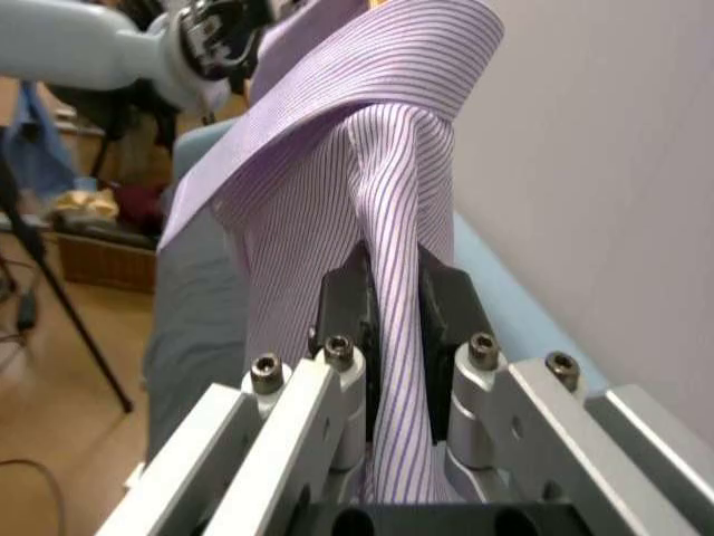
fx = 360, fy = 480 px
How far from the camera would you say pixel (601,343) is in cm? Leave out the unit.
61.8
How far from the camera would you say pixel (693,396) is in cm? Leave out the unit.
50.2
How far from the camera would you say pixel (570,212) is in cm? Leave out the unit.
63.3
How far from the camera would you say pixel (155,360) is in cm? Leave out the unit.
84.2
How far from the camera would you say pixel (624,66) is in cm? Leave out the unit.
54.5
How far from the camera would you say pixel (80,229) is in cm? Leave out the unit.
134.5
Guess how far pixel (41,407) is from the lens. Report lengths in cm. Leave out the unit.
109.4
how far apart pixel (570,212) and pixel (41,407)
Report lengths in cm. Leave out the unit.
146.5
